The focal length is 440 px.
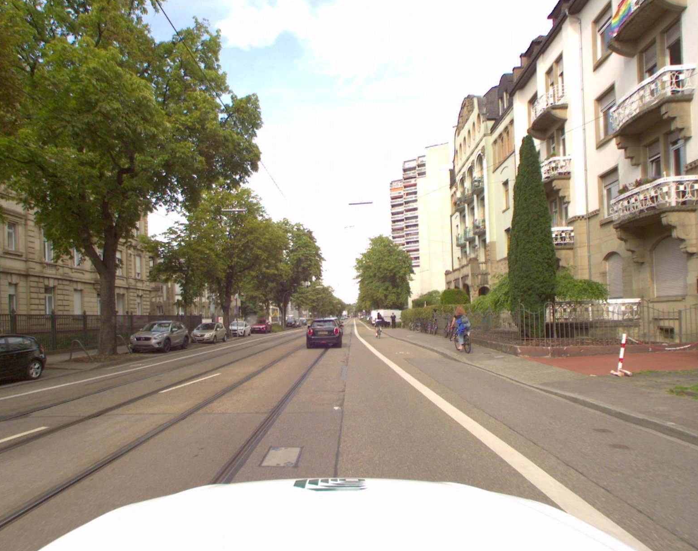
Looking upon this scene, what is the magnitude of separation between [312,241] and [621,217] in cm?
4617

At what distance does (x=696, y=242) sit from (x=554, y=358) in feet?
20.7

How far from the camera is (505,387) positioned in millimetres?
8999

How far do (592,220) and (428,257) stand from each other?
56.6 m

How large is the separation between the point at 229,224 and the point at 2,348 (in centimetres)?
2279

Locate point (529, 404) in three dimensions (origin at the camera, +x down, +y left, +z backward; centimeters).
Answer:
(213, -298, -729)

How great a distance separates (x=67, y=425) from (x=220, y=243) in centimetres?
2871

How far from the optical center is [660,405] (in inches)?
263

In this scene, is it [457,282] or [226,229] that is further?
[457,282]

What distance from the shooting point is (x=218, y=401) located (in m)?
7.65

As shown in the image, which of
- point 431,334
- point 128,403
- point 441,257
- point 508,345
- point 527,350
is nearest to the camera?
point 128,403

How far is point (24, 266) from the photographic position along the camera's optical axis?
26.6 meters

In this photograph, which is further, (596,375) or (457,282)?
(457,282)

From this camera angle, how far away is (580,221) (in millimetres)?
22043

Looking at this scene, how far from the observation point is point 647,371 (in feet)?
32.1

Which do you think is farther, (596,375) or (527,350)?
(527,350)

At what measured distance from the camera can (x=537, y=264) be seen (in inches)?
599

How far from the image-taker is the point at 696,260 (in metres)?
14.7

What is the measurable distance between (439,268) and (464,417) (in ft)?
193

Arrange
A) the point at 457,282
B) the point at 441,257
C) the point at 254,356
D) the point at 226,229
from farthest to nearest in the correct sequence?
1. the point at 441,257
2. the point at 457,282
3. the point at 226,229
4. the point at 254,356

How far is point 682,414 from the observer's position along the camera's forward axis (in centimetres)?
605

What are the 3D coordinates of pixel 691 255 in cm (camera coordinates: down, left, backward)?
(-57, -1099, -1492)

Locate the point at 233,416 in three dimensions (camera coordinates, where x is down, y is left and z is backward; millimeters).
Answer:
(2170, 1822, -6549)
